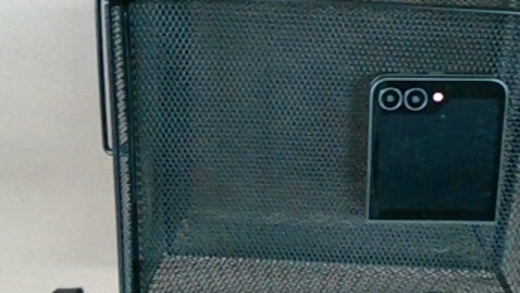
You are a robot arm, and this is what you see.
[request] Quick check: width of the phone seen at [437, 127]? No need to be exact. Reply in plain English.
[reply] Looks like 7 centimeters.
